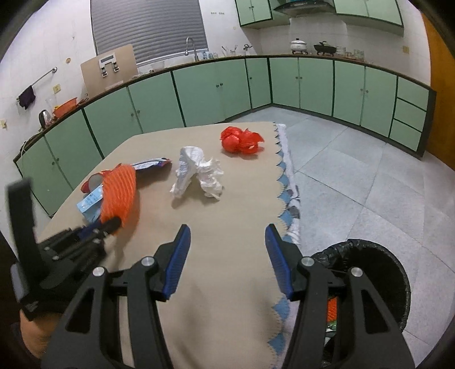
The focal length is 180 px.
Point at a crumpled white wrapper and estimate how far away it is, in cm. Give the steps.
Pixel: (199, 173)
Endpoints: (175, 171), (223, 173)
Size in the image = sqrt((223 - 175)^2 + (173 - 171)^2) = 48 px
Physical size: about 7.2 cm
Depth = focal length * physical size / size in the image = 180 * 7.2 / 48 = 27.0 cm
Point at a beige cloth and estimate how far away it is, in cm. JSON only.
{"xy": [227, 216], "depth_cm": 22.6}
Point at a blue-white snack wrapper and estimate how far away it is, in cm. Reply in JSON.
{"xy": [151, 164], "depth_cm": 32.2}
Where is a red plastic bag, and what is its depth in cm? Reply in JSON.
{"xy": [240, 139], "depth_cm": 32.9}
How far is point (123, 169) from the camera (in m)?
0.246
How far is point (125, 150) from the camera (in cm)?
48.6
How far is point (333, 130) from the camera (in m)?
1.495
